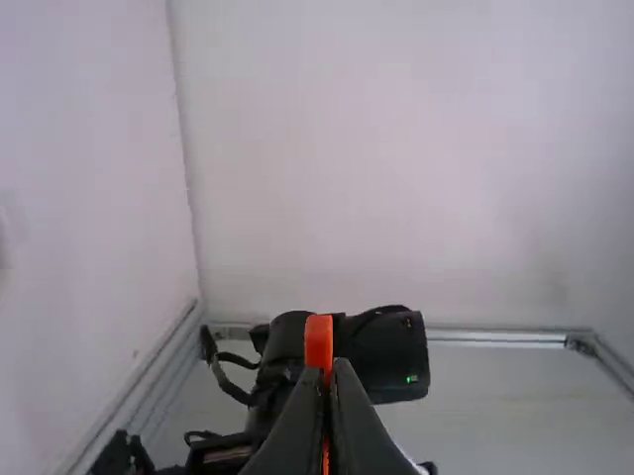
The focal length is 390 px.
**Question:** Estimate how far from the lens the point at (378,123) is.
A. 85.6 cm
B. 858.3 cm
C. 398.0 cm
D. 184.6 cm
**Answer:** A.

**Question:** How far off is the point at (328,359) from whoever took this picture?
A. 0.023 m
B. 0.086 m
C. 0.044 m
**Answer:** B.

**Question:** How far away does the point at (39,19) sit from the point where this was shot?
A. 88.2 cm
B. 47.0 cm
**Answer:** B.

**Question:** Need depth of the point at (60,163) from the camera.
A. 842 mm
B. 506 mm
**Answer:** B.

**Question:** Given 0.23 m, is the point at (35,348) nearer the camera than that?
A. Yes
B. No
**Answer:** B.

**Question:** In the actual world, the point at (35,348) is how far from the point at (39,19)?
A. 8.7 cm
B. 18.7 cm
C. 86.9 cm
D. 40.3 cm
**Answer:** D.

